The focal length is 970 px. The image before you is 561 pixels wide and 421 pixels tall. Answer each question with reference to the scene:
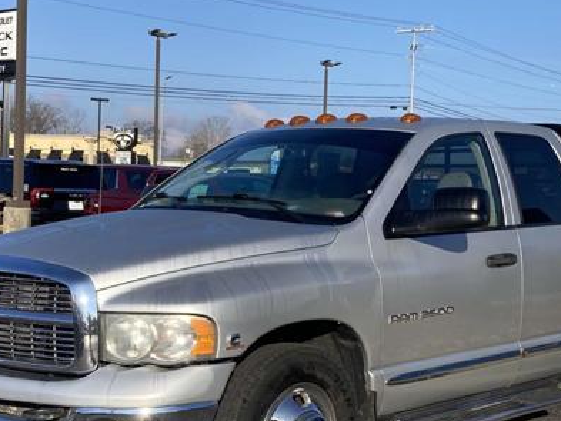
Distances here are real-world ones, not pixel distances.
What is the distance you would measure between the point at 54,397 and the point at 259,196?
1.68m

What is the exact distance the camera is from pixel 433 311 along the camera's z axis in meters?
5.00

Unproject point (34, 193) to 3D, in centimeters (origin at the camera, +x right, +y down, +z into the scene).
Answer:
(-531, -36, 2159)

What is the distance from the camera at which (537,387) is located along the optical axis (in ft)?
19.2

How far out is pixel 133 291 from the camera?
4.10 meters

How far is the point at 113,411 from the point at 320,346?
113cm

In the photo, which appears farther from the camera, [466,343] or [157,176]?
[157,176]

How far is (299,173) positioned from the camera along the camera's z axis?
17.7 feet

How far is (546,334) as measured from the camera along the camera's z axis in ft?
18.8

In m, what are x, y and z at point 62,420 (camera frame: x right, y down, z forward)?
(-0.90, 0.87, 4.06)

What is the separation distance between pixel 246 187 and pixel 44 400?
1.78 metres

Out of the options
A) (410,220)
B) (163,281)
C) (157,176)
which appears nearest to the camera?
(163,281)

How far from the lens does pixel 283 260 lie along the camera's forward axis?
447cm

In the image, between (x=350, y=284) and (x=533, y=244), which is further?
(x=533, y=244)

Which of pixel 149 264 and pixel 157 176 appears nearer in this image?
pixel 149 264

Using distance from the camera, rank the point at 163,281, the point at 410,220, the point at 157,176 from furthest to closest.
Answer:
the point at 157,176
the point at 410,220
the point at 163,281

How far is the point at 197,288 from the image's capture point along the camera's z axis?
13.6 ft

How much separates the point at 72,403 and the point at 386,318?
5.23 feet

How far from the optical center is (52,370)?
13.7ft

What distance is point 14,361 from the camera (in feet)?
14.1

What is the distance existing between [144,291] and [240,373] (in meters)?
0.55

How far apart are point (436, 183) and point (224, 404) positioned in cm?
187

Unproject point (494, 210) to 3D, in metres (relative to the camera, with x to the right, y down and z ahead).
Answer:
(1.23, 0.00, 5.54)
